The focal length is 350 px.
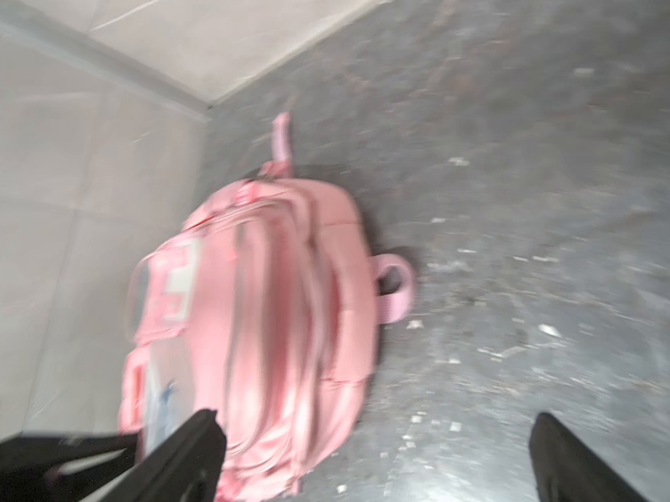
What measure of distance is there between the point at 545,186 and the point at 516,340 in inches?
4.29

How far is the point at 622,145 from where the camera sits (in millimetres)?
204

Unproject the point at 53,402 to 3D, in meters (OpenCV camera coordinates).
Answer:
(-0.512, 0.260, 0.724)

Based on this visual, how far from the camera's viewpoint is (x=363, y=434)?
1.096ft

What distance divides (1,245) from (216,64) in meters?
0.474

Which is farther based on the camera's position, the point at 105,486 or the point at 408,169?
the point at 408,169

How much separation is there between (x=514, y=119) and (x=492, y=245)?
9.9 cm

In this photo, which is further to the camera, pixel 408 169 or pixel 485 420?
pixel 408 169

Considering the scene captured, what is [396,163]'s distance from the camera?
353 mm

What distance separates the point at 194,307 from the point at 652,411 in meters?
0.433

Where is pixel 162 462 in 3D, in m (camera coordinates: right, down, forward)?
(-0.036, 0.042, 0.081)

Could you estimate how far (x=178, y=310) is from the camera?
0.471 metres

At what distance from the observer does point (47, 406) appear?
2.360 feet

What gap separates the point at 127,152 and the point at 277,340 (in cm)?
64.0

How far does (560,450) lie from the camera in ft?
0.248

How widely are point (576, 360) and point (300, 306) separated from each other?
0.230 meters

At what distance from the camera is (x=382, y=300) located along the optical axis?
0.332 meters

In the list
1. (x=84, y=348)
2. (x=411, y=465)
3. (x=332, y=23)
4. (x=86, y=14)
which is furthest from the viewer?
(x=84, y=348)

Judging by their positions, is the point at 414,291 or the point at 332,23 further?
the point at 332,23

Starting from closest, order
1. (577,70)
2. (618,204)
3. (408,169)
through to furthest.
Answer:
(618,204) → (577,70) → (408,169)

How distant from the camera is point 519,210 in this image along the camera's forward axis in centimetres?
25.0

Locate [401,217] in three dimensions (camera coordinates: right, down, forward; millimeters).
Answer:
(67, -32, 339)

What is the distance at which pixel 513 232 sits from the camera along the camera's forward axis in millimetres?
251
